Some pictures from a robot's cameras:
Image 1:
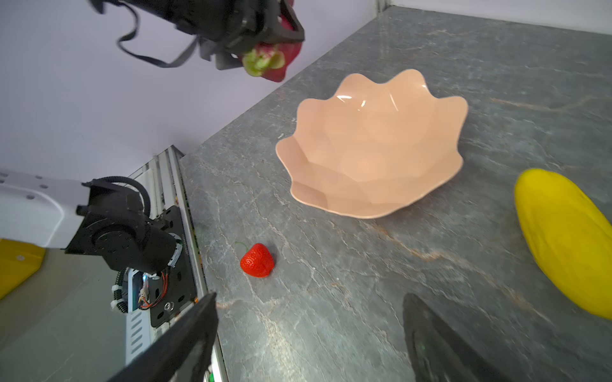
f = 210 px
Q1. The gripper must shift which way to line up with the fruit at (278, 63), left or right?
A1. left

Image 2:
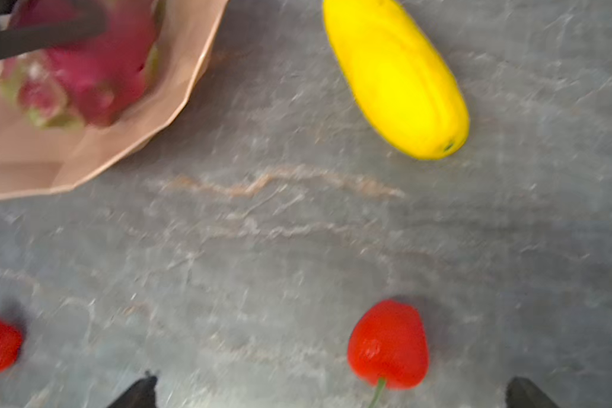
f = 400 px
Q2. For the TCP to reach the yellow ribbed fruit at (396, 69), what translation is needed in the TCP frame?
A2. right by 4.0 cm / up by 3.8 cm / forward by 15.5 cm

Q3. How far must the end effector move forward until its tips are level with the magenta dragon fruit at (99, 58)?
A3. about 21.1 cm

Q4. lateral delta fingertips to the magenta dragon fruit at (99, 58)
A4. left by 14.9 cm

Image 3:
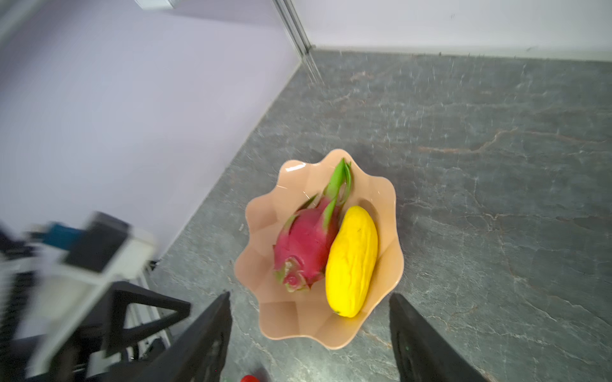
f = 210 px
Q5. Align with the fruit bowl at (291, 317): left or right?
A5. left

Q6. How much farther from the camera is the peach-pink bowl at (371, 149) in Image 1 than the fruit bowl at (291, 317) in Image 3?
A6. 6.4 cm

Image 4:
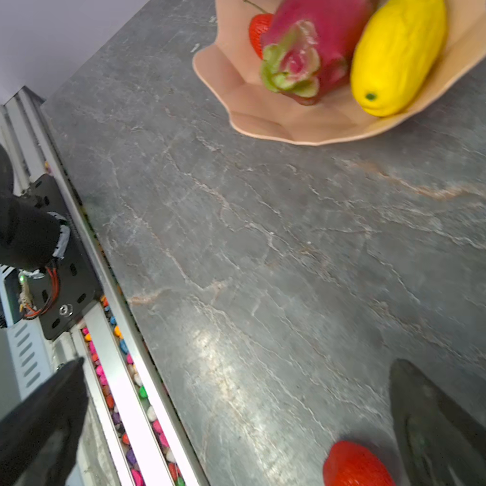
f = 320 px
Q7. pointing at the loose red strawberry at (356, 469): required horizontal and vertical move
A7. right by 7.0 cm / down by 12.5 cm

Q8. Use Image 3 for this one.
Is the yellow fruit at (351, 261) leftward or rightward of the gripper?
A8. right

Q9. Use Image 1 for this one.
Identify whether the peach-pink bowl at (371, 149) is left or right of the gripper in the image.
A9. right

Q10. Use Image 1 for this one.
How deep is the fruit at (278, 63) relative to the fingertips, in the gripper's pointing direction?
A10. about 22.5 cm

